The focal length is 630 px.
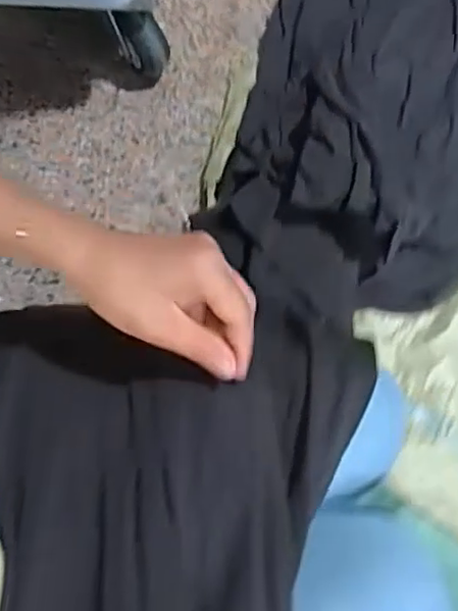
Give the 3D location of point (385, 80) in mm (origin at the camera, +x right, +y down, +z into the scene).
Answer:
(223, -321, 852)

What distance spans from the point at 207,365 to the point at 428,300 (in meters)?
0.553

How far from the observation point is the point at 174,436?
43.4cm

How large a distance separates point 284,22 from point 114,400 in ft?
2.456

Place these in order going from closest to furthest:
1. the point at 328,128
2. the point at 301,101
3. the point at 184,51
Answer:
1. the point at 328,128
2. the point at 301,101
3. the point at 184,51

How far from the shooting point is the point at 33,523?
1.376 feet

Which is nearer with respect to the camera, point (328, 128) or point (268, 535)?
point (268, 535)

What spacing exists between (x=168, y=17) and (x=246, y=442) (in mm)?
882

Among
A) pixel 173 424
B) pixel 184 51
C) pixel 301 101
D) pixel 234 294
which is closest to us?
pixel 234 294

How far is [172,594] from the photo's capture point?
15.89 inches

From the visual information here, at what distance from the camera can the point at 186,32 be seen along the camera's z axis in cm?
104.1

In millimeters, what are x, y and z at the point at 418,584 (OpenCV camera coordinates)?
(126, 182, 444)

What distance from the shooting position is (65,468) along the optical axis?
429 millimetres

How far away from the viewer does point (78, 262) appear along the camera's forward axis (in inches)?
15.08

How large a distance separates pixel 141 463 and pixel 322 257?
0.495 m

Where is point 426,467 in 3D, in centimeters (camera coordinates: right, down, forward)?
(24.3, 19.5, 80.0)

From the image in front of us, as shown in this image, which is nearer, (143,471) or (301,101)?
(143,471)

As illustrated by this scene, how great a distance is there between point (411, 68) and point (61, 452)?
0.714m

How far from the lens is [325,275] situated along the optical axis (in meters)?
0.868

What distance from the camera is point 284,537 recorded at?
0.413 m

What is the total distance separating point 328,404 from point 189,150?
622 mm

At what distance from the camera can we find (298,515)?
1.372 feet
